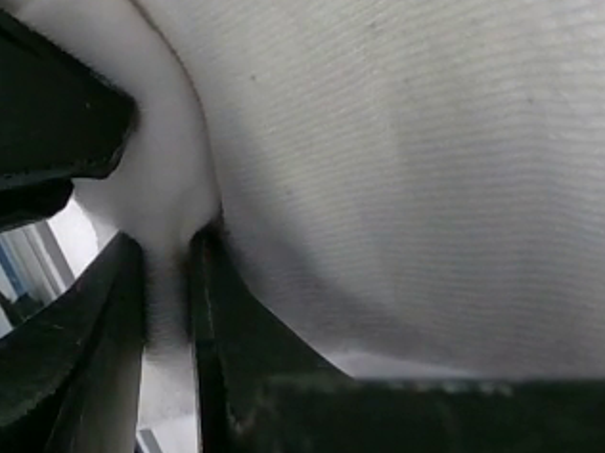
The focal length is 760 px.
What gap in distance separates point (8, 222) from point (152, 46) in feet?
0.132

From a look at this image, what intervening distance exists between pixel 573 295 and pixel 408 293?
30mm

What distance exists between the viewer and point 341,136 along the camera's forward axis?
0.112m

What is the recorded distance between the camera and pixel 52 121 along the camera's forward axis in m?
0.108

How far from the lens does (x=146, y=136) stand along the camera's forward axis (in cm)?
13.2

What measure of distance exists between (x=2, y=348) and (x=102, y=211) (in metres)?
0.056

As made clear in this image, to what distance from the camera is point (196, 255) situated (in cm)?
12.8

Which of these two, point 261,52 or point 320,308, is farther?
point 320,308

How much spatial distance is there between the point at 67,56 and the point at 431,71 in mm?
61

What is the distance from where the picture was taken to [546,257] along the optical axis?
9.7cm

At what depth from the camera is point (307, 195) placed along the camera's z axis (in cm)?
12.6

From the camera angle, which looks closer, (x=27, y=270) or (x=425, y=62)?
(x=425, y=62)

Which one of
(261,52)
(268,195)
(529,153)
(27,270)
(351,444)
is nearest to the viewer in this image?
(351,444)

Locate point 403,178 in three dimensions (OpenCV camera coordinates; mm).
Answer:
(14, -7, 108)

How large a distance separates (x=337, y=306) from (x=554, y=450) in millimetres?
104

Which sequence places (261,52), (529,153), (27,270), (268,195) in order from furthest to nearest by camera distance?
1. (27,270)
2. (268,195)
3. (261,52)
4. (529,153)

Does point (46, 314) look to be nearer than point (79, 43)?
Yes

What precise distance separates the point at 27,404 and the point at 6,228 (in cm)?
7.2

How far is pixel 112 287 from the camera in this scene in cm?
10.8

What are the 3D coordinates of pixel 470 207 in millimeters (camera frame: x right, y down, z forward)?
(21, -3, 102)

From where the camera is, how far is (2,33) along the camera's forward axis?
106 millimetres

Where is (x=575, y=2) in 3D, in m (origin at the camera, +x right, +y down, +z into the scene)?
(0.026, -0.022, 0.075)

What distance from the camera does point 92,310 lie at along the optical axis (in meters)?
0.098
